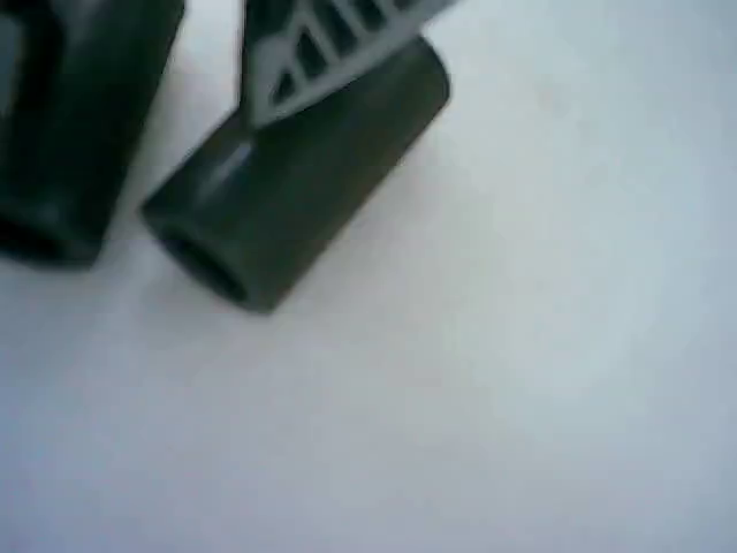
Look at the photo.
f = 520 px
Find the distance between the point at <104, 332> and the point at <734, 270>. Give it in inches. Looks like 8.2 inches.
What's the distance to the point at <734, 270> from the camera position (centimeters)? Close to 17.4 centimeters.
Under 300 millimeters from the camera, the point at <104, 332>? yes
